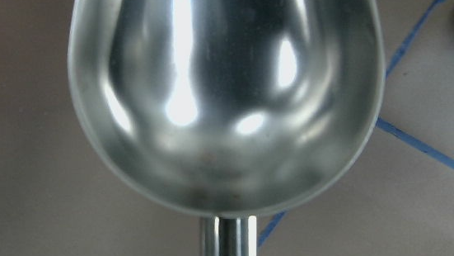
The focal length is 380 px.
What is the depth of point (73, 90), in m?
0.139
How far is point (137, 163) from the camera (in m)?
0.131
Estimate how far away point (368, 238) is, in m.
0.481
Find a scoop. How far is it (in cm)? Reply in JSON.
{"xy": [226, 63], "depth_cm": 14.4}
